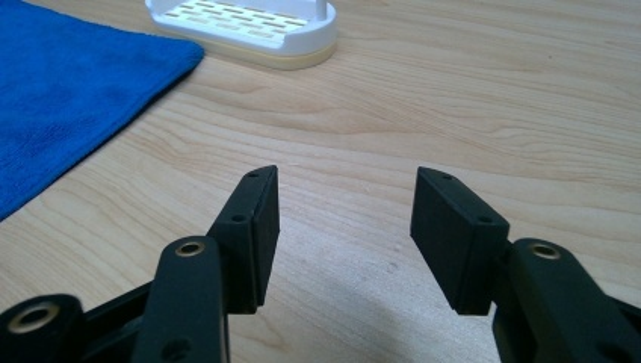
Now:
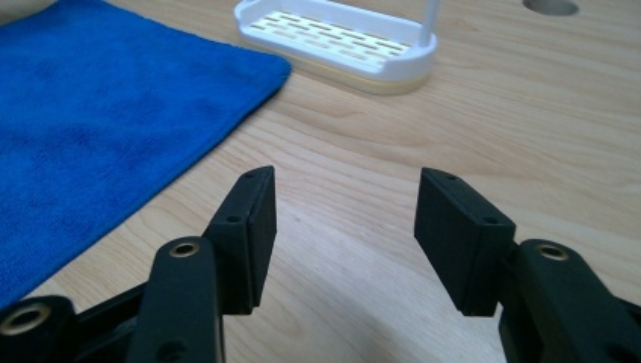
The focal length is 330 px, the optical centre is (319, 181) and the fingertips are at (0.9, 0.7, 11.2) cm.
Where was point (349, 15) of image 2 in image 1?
out of view
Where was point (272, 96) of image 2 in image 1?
[183, 78]
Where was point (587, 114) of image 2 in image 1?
[475, 72]
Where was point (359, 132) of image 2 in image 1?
[262, 105]
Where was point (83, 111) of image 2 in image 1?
out of view
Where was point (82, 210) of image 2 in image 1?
out of view
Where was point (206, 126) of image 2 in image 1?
[113, 111]
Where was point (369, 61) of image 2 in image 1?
[275, 38]
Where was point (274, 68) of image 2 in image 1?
[184, 52]
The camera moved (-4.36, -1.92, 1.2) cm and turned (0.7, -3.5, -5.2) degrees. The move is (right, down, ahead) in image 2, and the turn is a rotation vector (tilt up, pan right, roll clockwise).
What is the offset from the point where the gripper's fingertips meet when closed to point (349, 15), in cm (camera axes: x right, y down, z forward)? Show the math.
Match in image 1: out of view, so can't triangulate
Depth ≈ 26.3 cm
Right of the camera = (x - centre x) × depth / focal length = (349 - 319) × 26.3 / 330 = 2.4 cm
Down from the camera = (y - centre y) × depth / focal length = (15 - 181) × 26.3 / 330 = -13.2 cm
From the fingertips = (right, down, depth) - fingertips = (2.4, -13.2, 26.3) - (0.9, 0.7, 11.2) = (1.5, -13.9, 15.1) cm
Would the fingertips close on that exact spot? no
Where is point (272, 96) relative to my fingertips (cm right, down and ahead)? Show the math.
Match in image 1: (183, 78)
Lens distortion: small
Corrected for the turn = (183, 78) rotated by (-0.7, 3.5, 5.2) degrees = (216, 74)
Parallax in x = 216 - 272 = -56 px
Pixels from centre = 216 - 319 = -103 px
Depth = (focal length × move right - pixels from centre × move ahead) / parallax = (330 × (-4.36) - (-103) × 1.2) / (-56) = (-1438.8 - (-123.6)) / (-56) = -1315.2 / (-56) = 23.5 cm
Right of the camera = (x - centre x) × depth / focal length = (272 - 319) × 23.5 / 330 = -3.3 cm
Down from the camera = (y - centre y) × depth / focal length = (96 - 181) × 23.5 / 330 = -6.1 cm
From the fingertips = (right, down, depth) - fingertips = (-3.3, -6.1, 23.5) - (0.9, 0.7, 11.2) = (-4.2, -6.8, 12.3) cm
Would the fingertips close on that exact spot? no
